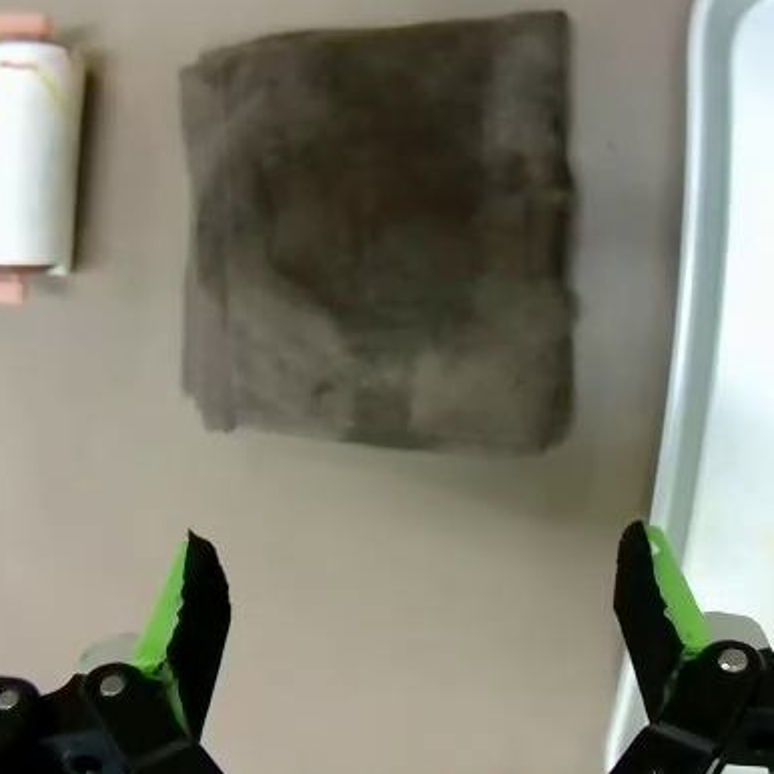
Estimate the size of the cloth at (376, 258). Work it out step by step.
True span: about 17.5 cm
Opposite edges: (375, 30), (378, 443)
Span in pixels = sqrt((378 - 375)^2 + (443 - 30)^2) = 413 px
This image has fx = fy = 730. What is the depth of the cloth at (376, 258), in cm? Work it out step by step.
Depth = focal length * true span / span in pixels = 730 * 17.5 / 413 = 30.9 cm
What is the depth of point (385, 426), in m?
0.31
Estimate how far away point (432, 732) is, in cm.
31.7
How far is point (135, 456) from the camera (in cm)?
38.1
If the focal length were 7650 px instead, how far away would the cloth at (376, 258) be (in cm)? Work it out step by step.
Depth = focal length * true span / span in pixels = 7650 * 17.5 / 413 = 324.2 cm
